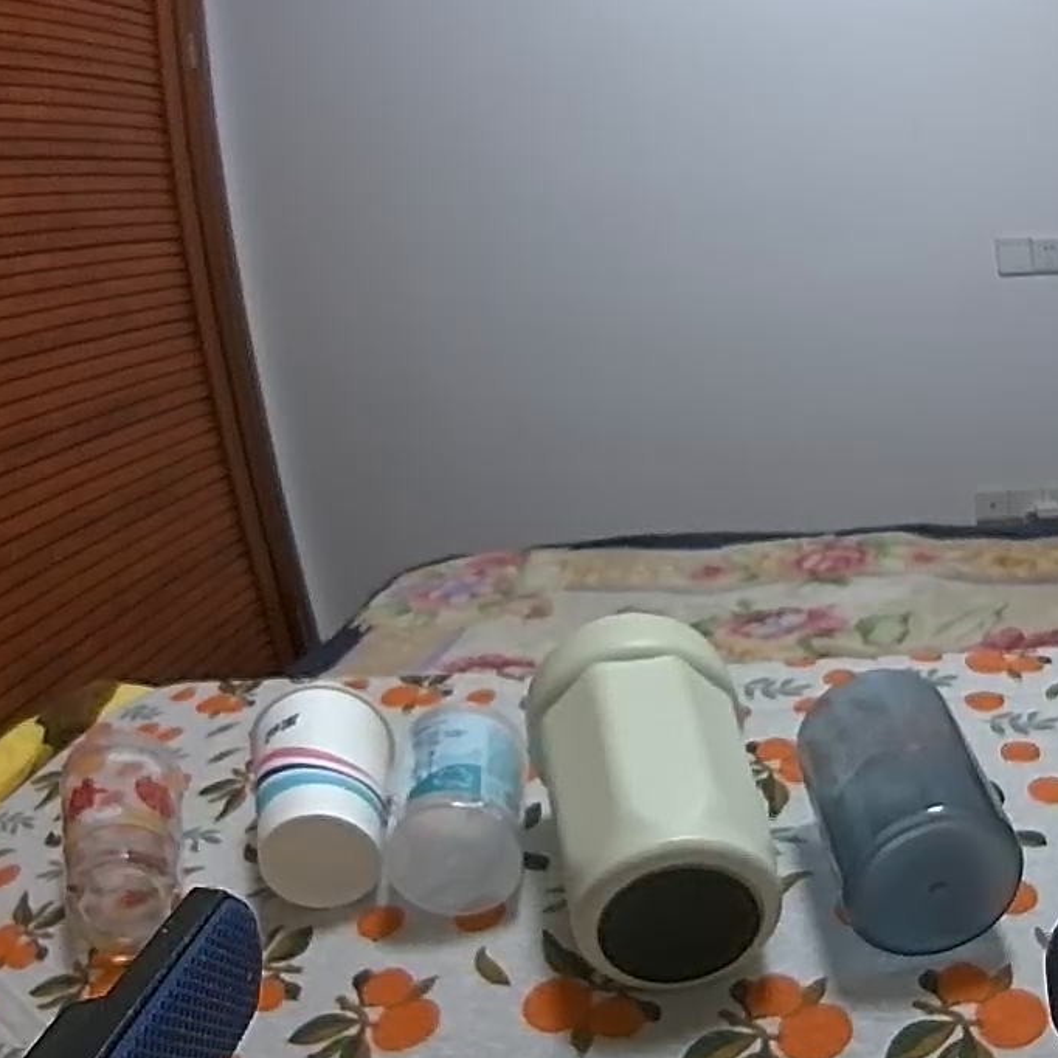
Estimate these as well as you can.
- A mislabeled point sits on the blue tumbler although it was supposed to mark the cream mug. Is the mistake an offset to the left or right?
- Right
- If the image is given a quarter turn clockwise, would the cream mug end up below or above the blue tumbler?
- Above
